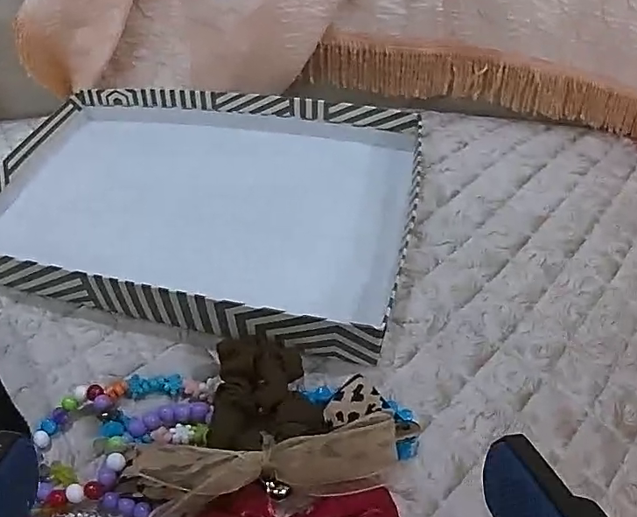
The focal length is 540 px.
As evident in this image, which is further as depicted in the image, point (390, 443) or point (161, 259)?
point (161, 259)

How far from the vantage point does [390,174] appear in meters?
0.425

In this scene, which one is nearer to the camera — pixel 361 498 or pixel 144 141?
pixel 361 498

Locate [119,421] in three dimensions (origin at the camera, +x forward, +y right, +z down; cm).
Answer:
(25.6, -10.2, 8.4)

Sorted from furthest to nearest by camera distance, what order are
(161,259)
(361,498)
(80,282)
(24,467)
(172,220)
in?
1. (172,220)
2. (161,259)
3. (80,282)
4. (361,498)
5. (24,467)

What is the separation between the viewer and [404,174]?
42.5cm

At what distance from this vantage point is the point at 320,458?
8.73 inches

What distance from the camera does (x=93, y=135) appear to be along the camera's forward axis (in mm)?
472

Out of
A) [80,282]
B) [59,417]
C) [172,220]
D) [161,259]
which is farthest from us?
[172,220]

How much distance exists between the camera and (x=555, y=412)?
0.893 feet

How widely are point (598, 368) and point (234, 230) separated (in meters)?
0.258

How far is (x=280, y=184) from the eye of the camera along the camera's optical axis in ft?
1.353

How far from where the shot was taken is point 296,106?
444 millimetres

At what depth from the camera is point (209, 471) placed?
213 mm

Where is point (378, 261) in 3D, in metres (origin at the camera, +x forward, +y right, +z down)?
(0.353, 0.039, 0.002)

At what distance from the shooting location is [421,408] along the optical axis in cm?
27.8

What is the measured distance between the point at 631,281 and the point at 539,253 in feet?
0.246

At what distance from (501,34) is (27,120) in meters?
0.518

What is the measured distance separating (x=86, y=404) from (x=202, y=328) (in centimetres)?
8.1

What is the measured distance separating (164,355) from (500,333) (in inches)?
7.91

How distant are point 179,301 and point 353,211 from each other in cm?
15.3

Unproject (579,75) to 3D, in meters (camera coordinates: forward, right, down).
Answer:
(0.463, 0.258, -0.179)
